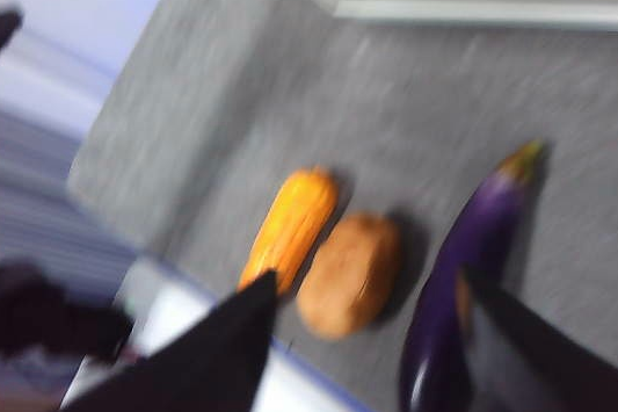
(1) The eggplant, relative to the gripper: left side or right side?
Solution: right
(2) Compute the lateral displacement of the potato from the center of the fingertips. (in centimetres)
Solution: 1.3 cm left
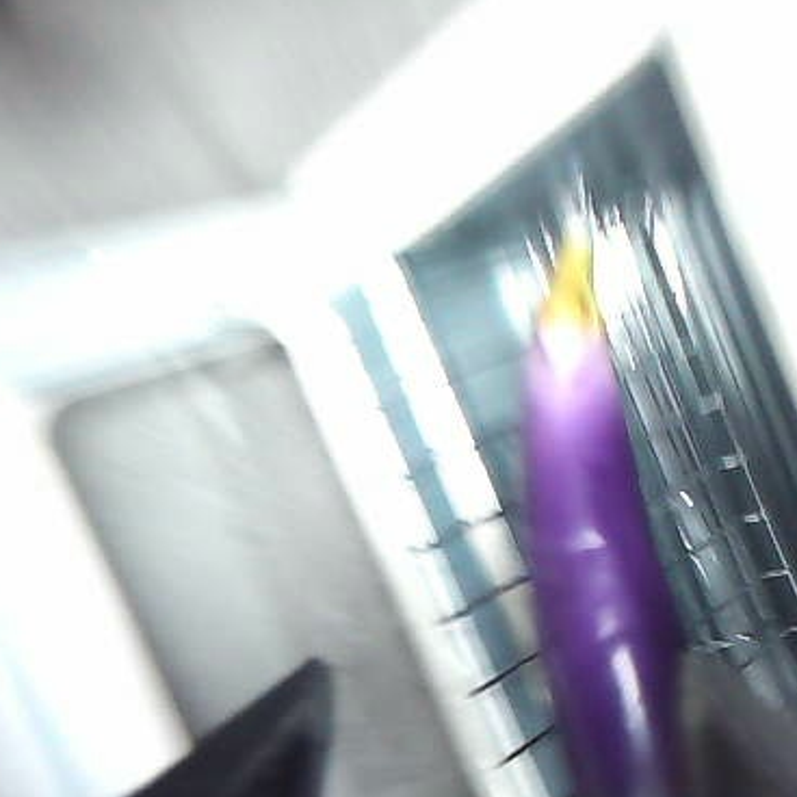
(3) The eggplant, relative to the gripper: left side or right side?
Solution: right
